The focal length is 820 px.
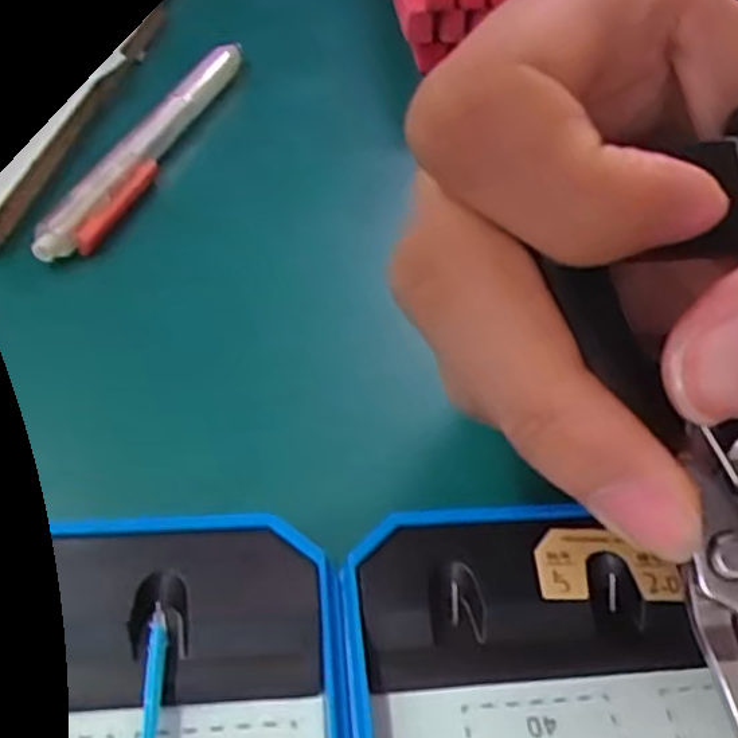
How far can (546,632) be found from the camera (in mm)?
128

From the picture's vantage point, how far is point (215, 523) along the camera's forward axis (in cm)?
13.4

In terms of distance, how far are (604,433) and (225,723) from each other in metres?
0.067

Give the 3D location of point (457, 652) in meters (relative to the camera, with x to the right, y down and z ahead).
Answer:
(0.014, 0.044, 0.127)

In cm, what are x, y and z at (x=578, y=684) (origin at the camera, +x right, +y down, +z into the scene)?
(3.2, 4.8, 12.4)

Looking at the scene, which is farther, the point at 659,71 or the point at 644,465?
the point at 659,71

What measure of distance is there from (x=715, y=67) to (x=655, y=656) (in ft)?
0.307

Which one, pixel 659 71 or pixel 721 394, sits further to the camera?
pixel 659 71

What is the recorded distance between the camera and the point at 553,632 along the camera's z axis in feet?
0.421

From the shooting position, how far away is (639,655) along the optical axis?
5.03 inches

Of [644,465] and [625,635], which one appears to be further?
[625,635]

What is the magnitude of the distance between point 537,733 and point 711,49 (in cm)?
10.8

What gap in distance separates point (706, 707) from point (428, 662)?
42mm

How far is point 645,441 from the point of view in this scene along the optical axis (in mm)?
109

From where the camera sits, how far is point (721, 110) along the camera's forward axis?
13.3 cm

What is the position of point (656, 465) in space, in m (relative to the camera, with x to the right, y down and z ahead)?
(0.038, 0.013, 0.109)

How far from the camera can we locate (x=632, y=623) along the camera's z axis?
131 millimetres

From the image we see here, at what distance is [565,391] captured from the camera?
0.359 feet

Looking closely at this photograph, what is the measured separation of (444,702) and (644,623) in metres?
0.035

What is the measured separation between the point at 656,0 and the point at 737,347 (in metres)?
0.054

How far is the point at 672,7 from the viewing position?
125 millimetres
